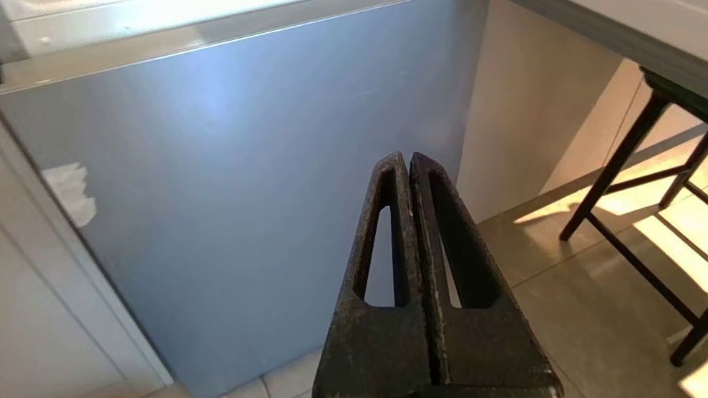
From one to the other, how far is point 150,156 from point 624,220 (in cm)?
130.4

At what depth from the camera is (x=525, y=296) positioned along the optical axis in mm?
1171

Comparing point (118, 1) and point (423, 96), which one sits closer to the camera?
point (118, 1)

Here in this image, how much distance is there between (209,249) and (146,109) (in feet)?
0.836

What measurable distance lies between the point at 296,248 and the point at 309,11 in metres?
0.396

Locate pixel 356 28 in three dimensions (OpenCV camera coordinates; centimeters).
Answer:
(0.4, -21.6, 57.6)

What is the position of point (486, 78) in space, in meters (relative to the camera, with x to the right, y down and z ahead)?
(0.247, -0.225, 0.841)

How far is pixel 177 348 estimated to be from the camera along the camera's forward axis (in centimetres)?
82.9

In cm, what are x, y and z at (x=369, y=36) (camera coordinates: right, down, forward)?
(2.1, -21.2, 59.2)

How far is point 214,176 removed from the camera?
623 mm

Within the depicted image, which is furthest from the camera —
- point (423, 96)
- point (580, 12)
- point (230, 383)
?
point (230, 383)

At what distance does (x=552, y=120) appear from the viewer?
1057 millimetres

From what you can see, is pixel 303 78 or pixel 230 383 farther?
pixel 230 383

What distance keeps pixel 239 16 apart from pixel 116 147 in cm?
21.1

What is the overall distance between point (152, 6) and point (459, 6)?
0.392 m

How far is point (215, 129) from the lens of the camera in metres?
0.579

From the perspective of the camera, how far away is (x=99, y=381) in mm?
917

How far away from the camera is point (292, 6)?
22.48 inches

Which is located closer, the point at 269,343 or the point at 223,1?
the point at 223,1

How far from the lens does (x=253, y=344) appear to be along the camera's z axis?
929mm

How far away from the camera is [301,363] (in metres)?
1.061

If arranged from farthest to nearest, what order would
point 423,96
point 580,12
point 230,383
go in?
point 230,383
point 423,96
point 580,12

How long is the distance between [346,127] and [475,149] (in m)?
0.406
